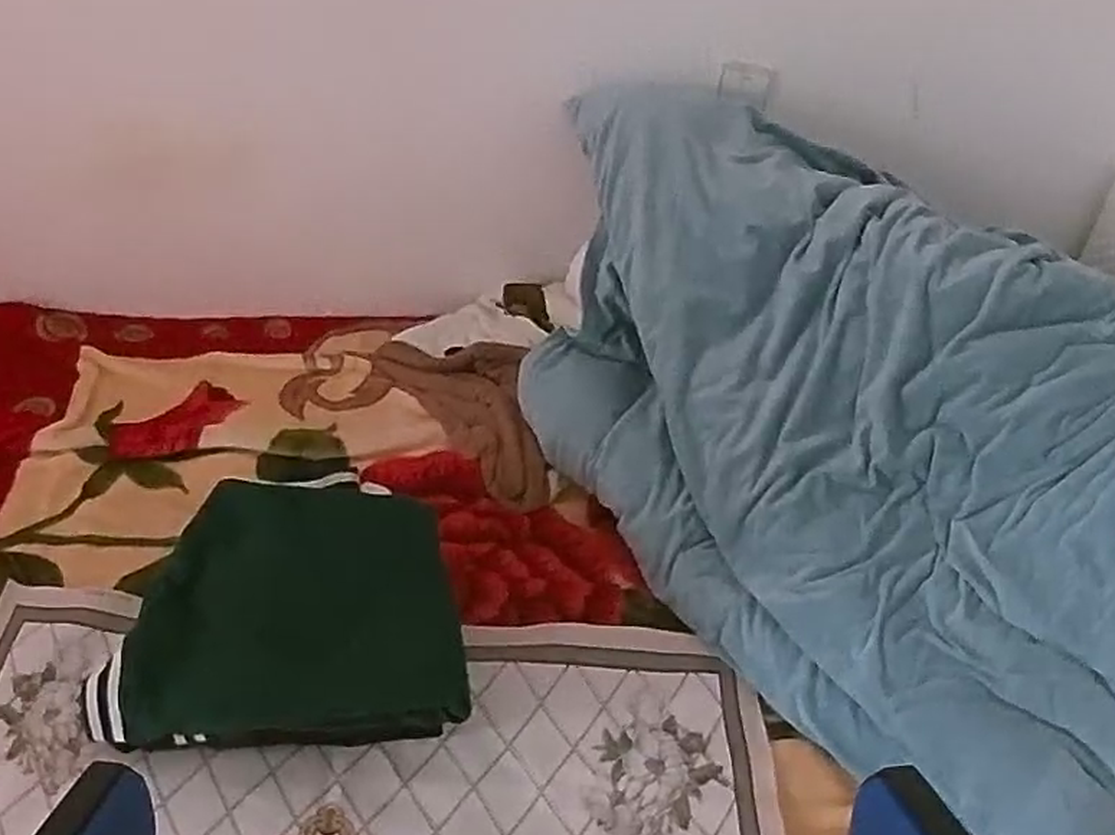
Question: Is the 7 in opening of the gripper too small for the green garment located at column 303, row 614?
A) No B) Yes
Answer: B

Question: To place the green garment located at column 303, row 614 at the horizontal centre of the image, should we move it left or right?
A) left B) right
Answer: B

